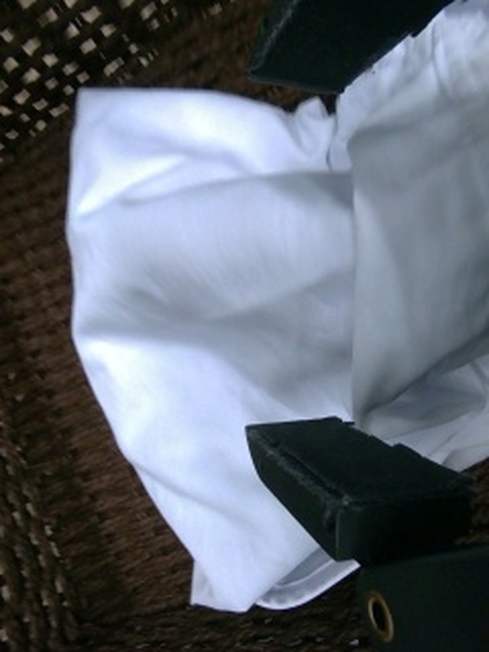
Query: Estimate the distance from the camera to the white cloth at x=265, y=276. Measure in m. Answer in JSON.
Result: {"value_m": 0.173}
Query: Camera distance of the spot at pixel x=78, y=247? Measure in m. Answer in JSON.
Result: {"value_m": 0.192}
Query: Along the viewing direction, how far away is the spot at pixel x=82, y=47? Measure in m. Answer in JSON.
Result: {"value_m": 0.196}
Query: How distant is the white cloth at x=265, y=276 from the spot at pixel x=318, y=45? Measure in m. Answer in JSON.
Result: {"value_m": 0.099}
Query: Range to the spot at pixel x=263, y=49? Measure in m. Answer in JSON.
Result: {"value_m": 0.082}
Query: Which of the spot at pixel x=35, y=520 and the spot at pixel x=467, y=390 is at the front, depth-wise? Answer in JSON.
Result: {"value": "spot at pixel x=467, y=390"}
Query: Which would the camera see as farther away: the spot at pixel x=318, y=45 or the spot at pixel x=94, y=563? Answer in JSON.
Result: {"value": "spot at pixel x=94, y=563"}
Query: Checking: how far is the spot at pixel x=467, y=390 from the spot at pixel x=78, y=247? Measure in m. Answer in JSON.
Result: {"value_m": 0.171}
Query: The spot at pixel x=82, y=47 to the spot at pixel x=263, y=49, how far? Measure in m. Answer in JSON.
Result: {"value_m": 0.158}
